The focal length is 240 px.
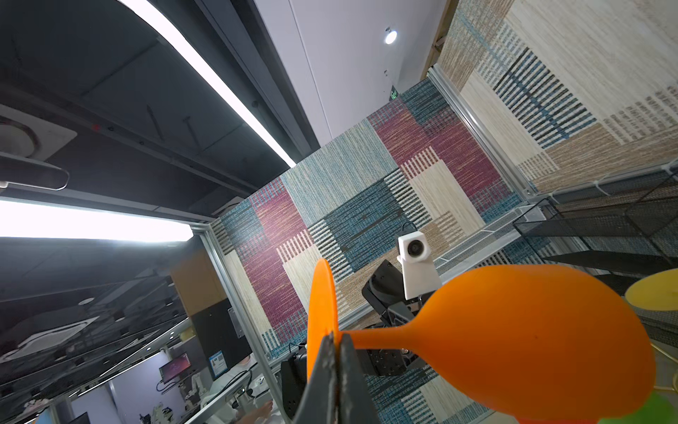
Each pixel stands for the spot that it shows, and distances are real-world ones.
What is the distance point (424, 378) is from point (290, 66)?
2.156 metres

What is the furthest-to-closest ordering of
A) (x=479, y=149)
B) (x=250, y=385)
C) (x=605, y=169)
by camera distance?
(x=250, y=385)
(x=479, y=149)
(x=605, y=169)

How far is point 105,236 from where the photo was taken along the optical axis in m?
0.520

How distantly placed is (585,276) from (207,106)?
11.087ft

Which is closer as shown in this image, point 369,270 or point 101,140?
point 369,270

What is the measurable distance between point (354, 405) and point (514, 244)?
0.942m

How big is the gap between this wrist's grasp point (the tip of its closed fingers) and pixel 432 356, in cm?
6.6

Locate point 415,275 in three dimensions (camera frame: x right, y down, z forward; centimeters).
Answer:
(10.8, 8.3, 32.2)

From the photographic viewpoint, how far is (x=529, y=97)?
61.2 centimetres

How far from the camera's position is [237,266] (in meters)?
0.877

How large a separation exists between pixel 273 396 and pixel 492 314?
2.861ft

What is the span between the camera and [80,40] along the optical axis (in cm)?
177.4

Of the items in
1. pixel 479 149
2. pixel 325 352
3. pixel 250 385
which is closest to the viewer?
pixel 325 352

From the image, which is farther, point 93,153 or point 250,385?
point 93,153

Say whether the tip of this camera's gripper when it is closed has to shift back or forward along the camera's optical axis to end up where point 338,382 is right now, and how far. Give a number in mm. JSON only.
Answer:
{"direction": "back", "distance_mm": 25}

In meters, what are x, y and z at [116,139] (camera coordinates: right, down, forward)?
(-1.873, -0.558, 2.037)

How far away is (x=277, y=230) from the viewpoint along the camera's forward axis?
880 millimetres

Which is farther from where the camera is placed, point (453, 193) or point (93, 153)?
point (93, 153)

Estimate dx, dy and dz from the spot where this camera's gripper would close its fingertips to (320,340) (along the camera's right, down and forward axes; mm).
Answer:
(-6, 7, 17)

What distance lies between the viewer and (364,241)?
84.5 cm

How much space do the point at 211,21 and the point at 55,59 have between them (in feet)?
3.878

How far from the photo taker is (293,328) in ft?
2.728

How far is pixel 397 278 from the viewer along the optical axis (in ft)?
1.300

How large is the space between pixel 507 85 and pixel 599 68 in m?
0.205

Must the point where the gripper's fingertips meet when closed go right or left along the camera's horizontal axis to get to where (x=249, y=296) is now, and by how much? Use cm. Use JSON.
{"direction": "left", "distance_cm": 30.8}

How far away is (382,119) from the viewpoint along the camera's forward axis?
89.3cm

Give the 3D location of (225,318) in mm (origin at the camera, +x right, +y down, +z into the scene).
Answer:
(-423, 394, 922)
